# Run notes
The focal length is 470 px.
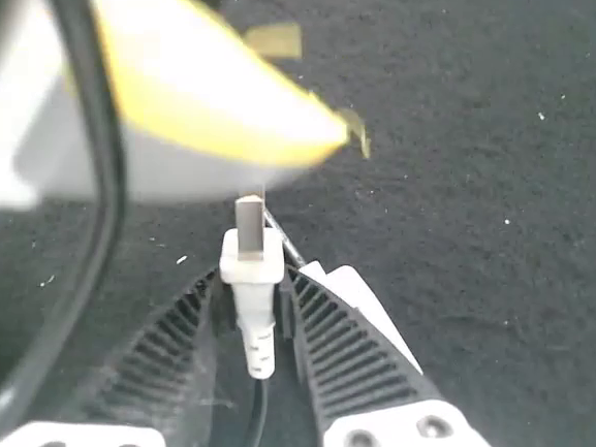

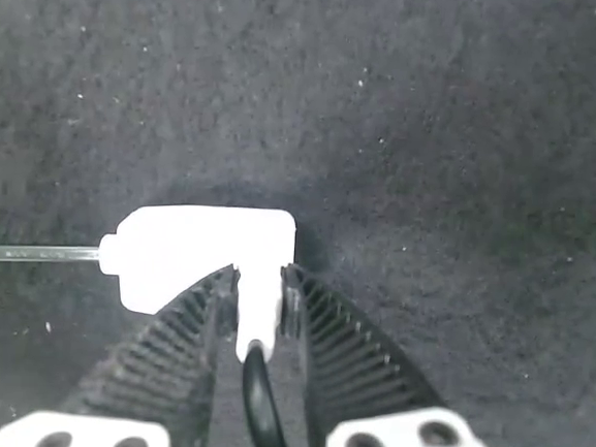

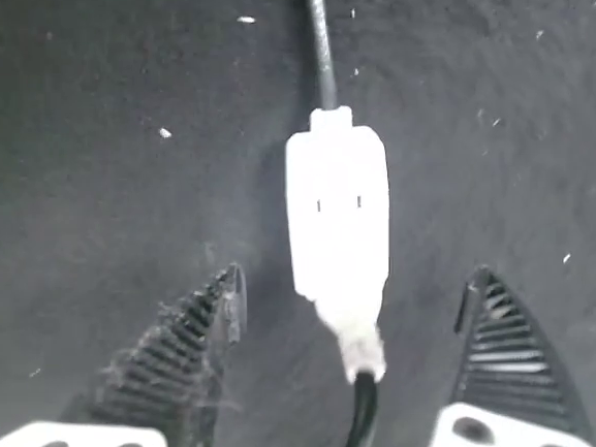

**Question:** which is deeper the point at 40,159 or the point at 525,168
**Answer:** point at 525,168

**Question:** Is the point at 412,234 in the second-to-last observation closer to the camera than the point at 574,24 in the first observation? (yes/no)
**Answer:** Yes.

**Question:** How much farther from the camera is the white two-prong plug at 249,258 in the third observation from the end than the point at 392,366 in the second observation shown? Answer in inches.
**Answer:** 1.0

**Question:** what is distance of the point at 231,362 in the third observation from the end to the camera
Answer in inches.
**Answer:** 6.6

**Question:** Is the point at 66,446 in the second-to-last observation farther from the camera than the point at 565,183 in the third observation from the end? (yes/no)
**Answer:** No.

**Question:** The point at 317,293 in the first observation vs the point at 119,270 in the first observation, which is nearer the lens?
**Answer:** point at 317,293 in the first observation

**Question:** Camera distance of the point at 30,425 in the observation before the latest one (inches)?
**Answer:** 3.0

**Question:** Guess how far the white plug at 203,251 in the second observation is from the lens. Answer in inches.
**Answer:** 5.2

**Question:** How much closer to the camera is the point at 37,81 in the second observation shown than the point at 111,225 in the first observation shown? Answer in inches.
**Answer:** 1.9

